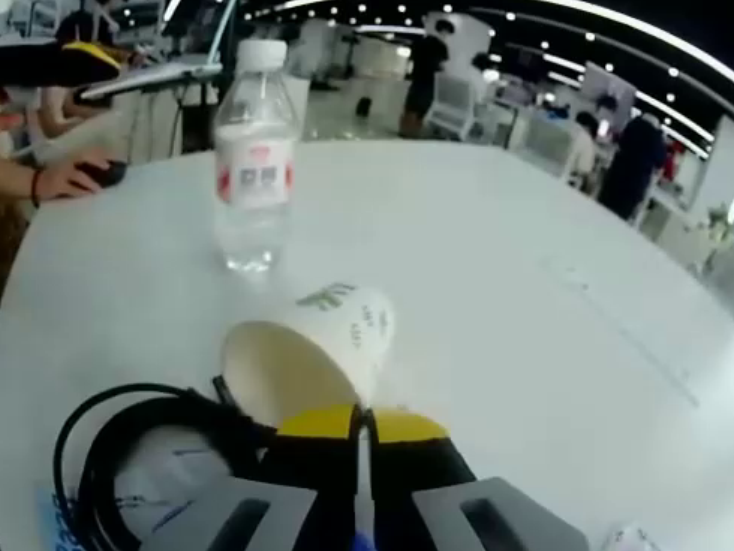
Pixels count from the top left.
Input: How far back from the lens is point [604, 349]? (in centimeters) Leave out the unit.
Output: 24.9
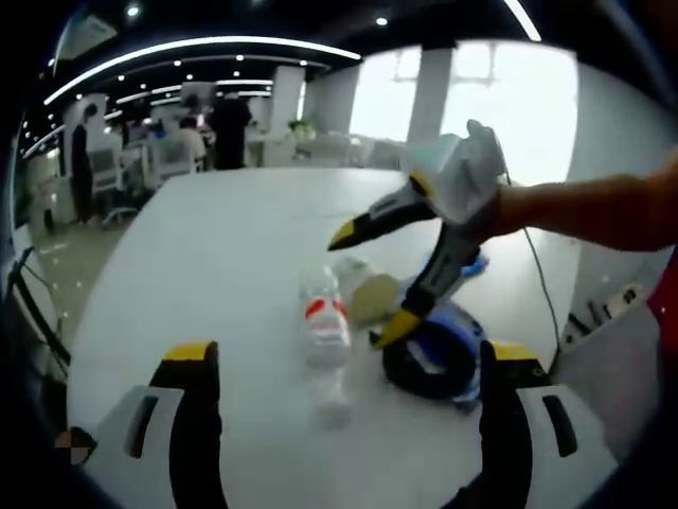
Input: How far back from the lens is point [364, 143]? (in centimeters) Leave out the unit.
Output: 266.9
